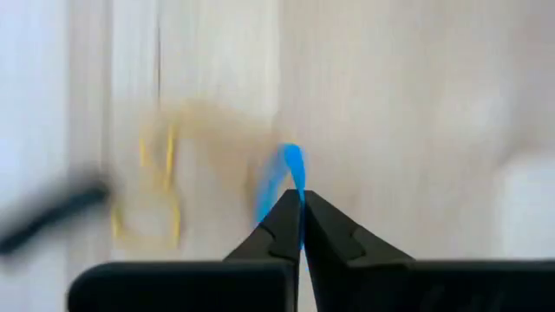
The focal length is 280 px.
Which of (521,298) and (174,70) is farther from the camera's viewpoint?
(174,70)

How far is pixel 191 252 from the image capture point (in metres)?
0.161

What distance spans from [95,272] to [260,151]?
0.428 ft

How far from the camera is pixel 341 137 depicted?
16.6 cm

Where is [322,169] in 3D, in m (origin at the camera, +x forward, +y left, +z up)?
(0.166, -0.027, -0.009)

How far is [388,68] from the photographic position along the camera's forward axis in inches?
6.55

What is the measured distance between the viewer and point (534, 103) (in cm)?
17.4

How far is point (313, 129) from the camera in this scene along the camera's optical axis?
0.164 meters

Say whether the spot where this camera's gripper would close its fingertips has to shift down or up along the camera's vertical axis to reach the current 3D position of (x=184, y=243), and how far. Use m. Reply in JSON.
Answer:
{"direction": "down", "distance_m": 0.032}

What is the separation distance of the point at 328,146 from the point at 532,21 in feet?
0.486

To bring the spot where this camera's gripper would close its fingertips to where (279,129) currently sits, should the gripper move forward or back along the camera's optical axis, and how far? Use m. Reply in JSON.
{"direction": "forward", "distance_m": 0.054}

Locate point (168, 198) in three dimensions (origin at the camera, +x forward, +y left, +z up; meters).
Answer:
(0.160, 0.061, -0.025)

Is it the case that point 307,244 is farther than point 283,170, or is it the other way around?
point 283,170

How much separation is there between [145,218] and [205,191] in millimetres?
38

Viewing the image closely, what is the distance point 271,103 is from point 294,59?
0.029 metres

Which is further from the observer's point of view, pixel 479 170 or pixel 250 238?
pixel 479 170

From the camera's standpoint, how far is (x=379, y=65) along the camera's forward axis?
16.6 centimetres

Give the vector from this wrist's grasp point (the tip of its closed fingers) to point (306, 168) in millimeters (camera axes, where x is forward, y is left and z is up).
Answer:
(56, -7, 10)

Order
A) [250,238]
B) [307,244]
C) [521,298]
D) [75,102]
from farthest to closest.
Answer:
[75,102] → [307,244] → [250,238] → [521,298]

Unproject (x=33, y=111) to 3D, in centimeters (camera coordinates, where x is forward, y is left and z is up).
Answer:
(15.3, 13.4, 2.3)

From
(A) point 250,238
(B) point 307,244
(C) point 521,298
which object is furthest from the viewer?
(B) point 307,244

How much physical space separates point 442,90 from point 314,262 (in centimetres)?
14.2

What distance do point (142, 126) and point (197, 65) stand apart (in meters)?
0.046

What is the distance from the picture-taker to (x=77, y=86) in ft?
0.507

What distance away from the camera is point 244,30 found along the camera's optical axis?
0.524 feet

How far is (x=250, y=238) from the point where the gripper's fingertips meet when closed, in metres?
0.045

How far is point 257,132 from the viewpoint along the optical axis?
162mm
